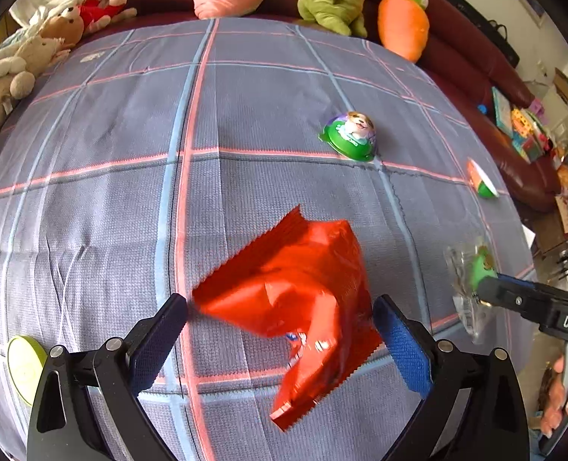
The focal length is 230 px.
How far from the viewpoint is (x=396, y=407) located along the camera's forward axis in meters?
0.109

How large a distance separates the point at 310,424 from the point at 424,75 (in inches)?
27.29

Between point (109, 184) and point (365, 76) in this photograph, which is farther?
point (365, 76)

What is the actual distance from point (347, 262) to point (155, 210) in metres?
0.117

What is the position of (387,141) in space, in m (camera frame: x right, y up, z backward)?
(0.110, 0.094, -0.215)

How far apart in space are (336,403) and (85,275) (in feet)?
0.562

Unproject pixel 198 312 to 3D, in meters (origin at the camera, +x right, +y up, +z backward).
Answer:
(-0.045, -0.044, -0.112)

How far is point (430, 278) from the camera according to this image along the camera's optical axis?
0.157 meters

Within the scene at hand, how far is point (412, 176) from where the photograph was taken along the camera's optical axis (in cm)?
20.1

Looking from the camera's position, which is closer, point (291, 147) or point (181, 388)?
point (181, 388)

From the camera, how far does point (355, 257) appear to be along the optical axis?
0.100m

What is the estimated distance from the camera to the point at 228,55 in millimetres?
230

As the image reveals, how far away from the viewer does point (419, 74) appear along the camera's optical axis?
15.74 inches

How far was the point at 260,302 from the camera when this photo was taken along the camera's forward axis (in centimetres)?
8.6

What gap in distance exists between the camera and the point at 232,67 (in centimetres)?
21.7

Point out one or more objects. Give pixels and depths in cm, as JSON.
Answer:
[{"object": "crinkled red foil packet", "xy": [297, 290], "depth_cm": 8.2}]

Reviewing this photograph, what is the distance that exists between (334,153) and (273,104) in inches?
3.00

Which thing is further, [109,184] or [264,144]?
[264,144]
